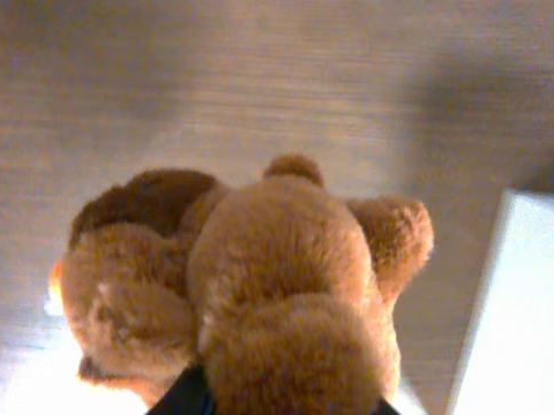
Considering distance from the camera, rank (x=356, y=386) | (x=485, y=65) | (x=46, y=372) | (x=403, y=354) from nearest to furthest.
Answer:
(x=356, y=386) < (x=485, y=65) < (x=403, y=354) < (x=46, y=372)

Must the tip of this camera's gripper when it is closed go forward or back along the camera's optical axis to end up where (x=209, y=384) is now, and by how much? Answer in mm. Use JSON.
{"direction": "back", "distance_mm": 29}

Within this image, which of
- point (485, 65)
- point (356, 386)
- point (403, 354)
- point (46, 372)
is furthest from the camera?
point (46, 372)

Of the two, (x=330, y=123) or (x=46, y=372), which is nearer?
(x=330, y=123)

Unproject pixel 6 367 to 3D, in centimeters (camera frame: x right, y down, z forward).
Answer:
(-20.3, 12.0, 27.8)

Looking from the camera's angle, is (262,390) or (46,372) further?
(46,372)

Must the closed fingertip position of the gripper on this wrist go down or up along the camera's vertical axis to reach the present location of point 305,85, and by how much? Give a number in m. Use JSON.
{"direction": "up", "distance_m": 0.104}

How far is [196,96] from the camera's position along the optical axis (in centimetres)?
22.2

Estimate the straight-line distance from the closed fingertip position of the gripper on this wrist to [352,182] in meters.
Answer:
0.149

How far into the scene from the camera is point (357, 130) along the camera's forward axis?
22.0 centimetres

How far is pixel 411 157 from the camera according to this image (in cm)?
22.1

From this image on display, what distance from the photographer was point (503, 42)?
0.203 meters

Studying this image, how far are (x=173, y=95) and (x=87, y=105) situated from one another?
0.055m

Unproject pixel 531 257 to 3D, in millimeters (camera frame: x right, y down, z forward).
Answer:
(140, 28, 205)

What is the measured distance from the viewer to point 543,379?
0.609 ft

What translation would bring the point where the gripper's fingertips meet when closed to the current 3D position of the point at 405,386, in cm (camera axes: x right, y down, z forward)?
(9.0, 8.9, 16.1)

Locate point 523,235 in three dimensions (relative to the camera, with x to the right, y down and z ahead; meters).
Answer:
(0.142, 0.016, 0.214)

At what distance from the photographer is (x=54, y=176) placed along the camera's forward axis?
0.791 ft

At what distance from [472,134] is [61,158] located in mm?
252

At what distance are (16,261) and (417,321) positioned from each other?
0.902 feet

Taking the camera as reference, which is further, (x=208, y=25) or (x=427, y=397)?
(x=427, y=397)

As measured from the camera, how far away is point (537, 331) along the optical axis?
0.193 metres

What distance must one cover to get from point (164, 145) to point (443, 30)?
0.173 m

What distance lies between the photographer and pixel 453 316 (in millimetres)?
242

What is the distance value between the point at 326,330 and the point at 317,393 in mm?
11

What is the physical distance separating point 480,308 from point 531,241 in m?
0.057

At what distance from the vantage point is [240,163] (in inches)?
9.04
